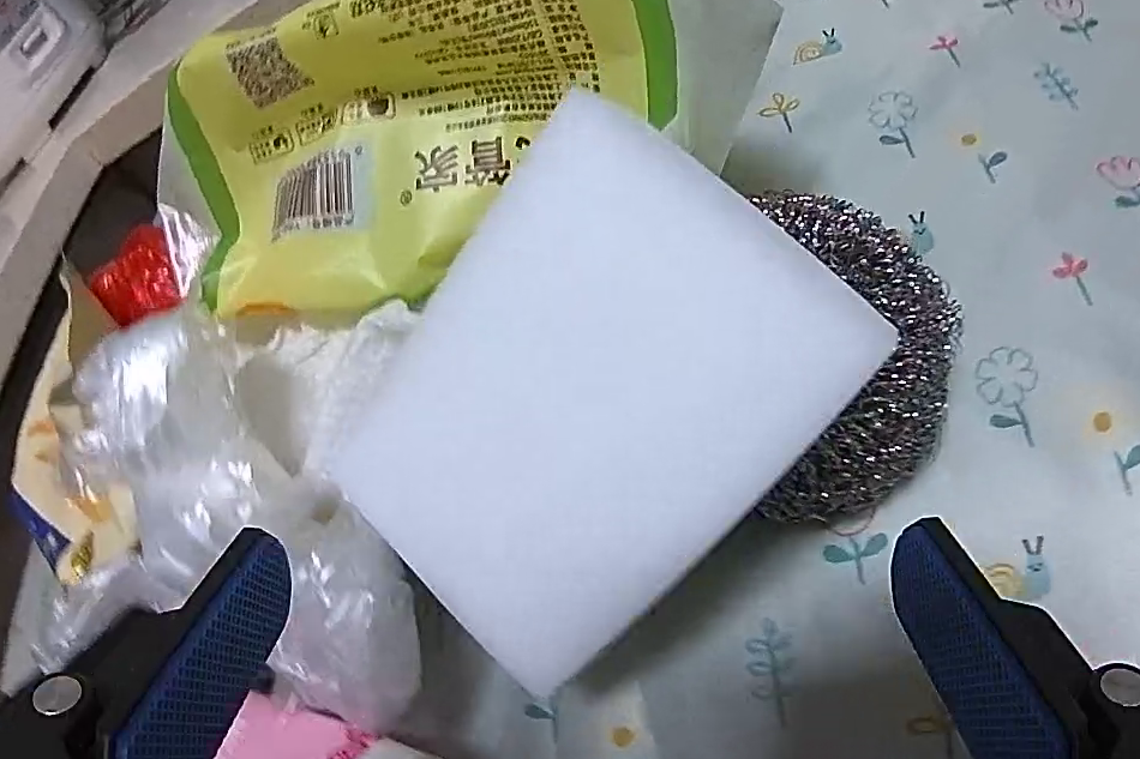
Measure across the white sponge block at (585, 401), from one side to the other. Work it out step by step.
Physical size ≈ 6.6 cm
Opposite edges: (443, 282), (733, 525)
Size in pixels = sqrt((733 - 443)^2 + (525 - 282)^2) = 378 px
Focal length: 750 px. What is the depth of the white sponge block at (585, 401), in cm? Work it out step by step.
Depth = focal length * physical size / size in pixels = 750 * 6.6 / 378 = 13.1 cm
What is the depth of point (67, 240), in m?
0.48
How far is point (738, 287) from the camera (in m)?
0.11
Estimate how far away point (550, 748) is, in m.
0.17
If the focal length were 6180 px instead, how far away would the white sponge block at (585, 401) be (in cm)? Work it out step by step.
Depth = focal length * physical size / size in pixels = 6180 * 6.6 / 378 = 107.9 cm
